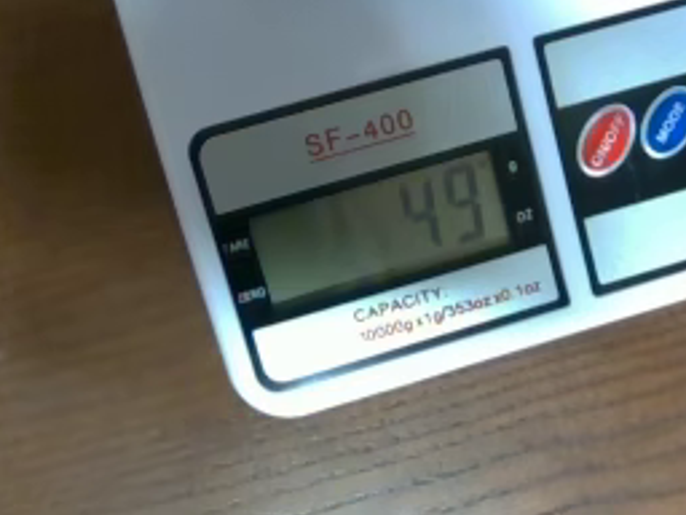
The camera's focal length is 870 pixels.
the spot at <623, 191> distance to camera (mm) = 181
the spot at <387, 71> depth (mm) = 175
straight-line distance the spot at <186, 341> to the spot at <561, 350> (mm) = 85
